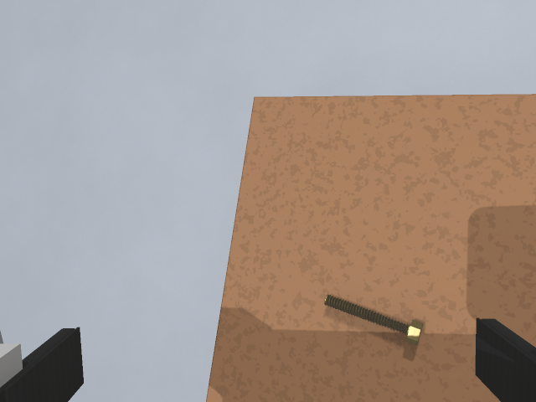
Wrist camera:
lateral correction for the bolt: right
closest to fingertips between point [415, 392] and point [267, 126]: point [415, 392]
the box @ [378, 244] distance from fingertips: 0.055 metres
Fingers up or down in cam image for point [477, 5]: up
